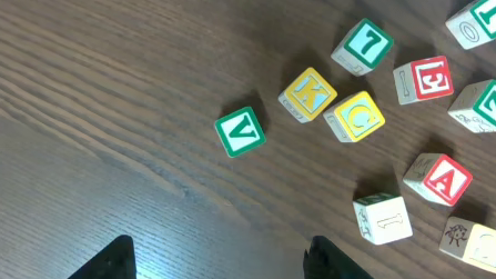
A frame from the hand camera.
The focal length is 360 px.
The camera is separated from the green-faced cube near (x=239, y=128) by 269 millimeters.
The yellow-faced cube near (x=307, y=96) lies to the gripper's right.
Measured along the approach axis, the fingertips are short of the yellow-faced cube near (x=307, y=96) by 184 millimeters.
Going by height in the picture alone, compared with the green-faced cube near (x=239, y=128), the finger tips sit lower.
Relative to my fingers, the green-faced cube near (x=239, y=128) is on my right.
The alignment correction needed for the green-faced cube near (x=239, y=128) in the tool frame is 16 millimeters right and 46 millimeters down.
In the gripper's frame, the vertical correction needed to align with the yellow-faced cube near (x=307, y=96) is 25 millimeters down.
